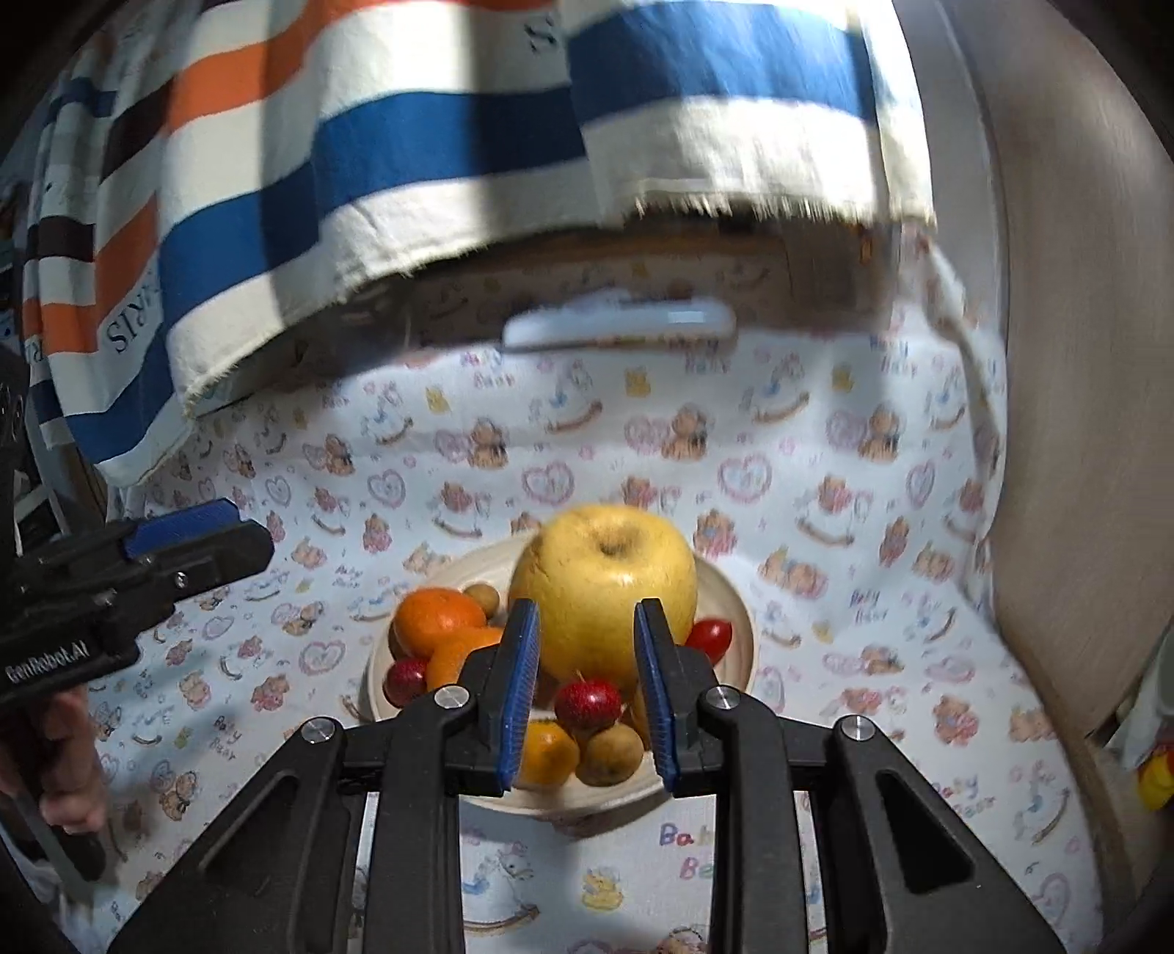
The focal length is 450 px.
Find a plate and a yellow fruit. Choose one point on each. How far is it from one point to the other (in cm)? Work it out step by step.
Plate: pixel (491, 564), depth ≈ 28.4 cm
Yellow fruit: pixel (601, 558), depth ≈ 18.2 cm
Gap across the image ≈ 7.0 cm
Depth gap = 28.4 − 18.2 = 10.2 cm
Distance = √(gap across the image² + depth gap²) = √(7.0² + 10.2²) = 12.4 cm
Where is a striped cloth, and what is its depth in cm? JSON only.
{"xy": [633, 111], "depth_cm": 15.1}
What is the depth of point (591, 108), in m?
0.17
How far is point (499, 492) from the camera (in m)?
0.31
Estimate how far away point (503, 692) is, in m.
0.08
